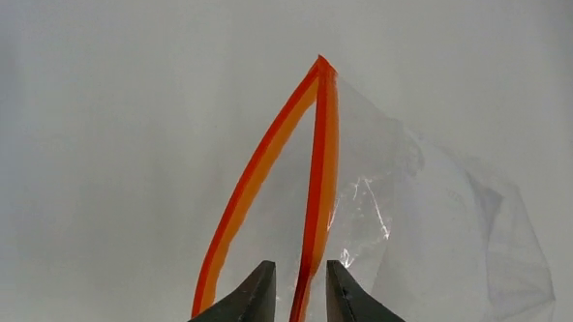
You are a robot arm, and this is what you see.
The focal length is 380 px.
Where is the bag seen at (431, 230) left-right relative to the gripper fingers, and how far?
A: left: 11.4 cm B: right: 11.4 cm
B

